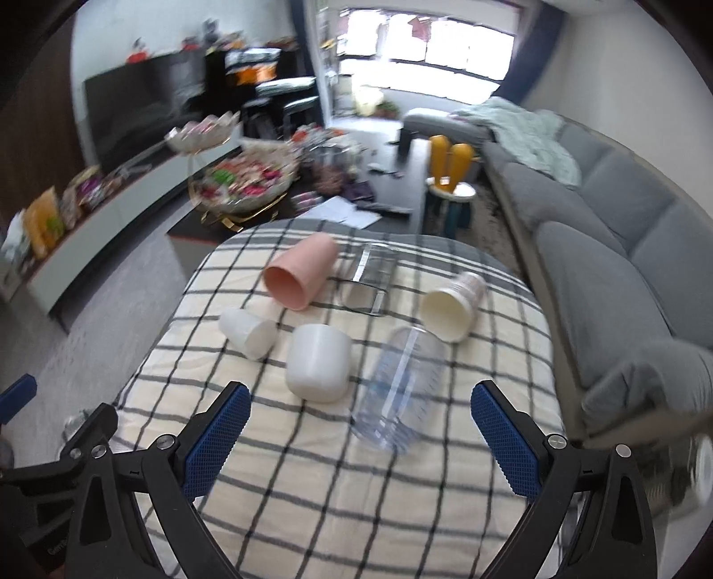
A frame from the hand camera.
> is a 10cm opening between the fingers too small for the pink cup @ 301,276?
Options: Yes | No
No
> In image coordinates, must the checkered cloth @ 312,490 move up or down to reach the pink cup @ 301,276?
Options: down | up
up
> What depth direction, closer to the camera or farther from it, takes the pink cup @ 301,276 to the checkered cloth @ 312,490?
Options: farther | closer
closer
